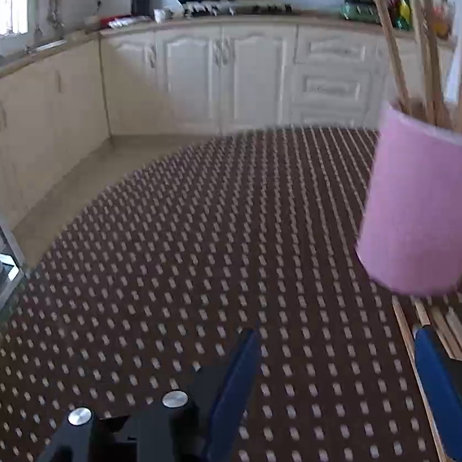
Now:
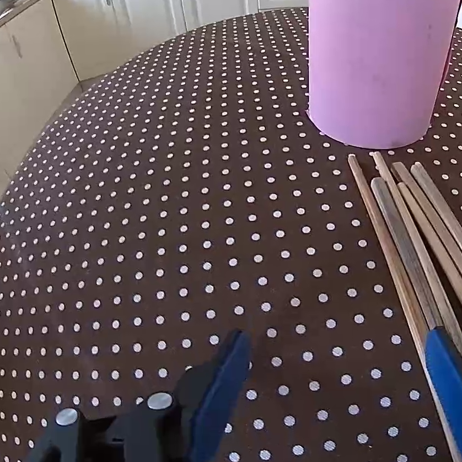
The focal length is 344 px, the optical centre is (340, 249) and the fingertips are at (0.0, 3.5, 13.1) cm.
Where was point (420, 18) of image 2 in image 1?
out of view
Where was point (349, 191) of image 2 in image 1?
[392, 334]
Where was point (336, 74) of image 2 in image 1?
[395, 230]
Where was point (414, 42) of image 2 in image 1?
out of view
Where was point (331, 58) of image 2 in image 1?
[394, 216]
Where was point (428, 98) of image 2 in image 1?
out of view
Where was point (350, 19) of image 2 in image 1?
[413, 183]
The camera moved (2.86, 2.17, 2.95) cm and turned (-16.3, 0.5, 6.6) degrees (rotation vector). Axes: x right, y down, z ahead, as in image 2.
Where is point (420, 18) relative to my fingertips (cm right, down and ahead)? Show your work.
Same point in image 1: out of view, so can't triangulate
Estimated depth ≈ 14.4 cm
Right of the camera ≈ 4.2 cm
Down from the camera ≈ -11.9 cm
From the fingertips = (right, down, depth) − fingertips = (4.2, -11.9, 14.4) − (0.0, 3.5, 13.1) = (4.2, -15.4, 1.3) cm
Would closing now pinch that exact spot? no
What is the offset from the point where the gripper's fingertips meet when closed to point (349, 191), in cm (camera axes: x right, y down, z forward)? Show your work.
Same point in image 1: (392, 334)
Lens distortion: too large to triangulate
Estimated depth ≈ 18.4 cm
Right of the camera = (x − centre x) × depth ÷ focal length = (349 − 340) × 18.4 ÷ 344 = 0.5 cm
Down from the camera = (y − centre y) × depth ÷ focal length = (191 − 249) × 18.4 ÷ 344 = -3.1 cm
From the fingertips = (right, down, depth) − fingertips = (0.5, -3.1, 18.4) − (0.0, 3.5, 13.1) = (0.5, -6.6, 5.3) cm
Would closing now pinch that exact spot? no
